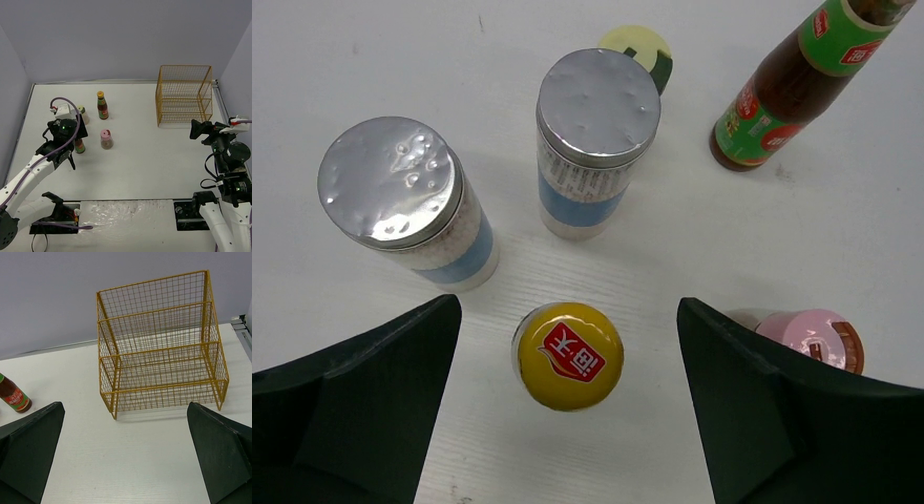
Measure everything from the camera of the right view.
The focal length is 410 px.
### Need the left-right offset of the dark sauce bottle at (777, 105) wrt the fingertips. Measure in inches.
right 5.1 in

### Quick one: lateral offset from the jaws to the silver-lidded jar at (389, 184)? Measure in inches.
left 2.9 in

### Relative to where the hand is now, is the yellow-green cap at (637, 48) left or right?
right

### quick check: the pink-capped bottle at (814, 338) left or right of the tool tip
right

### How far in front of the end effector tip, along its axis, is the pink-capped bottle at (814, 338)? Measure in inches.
about 0.9 in

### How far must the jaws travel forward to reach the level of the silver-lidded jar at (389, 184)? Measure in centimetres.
about 4.7 cm

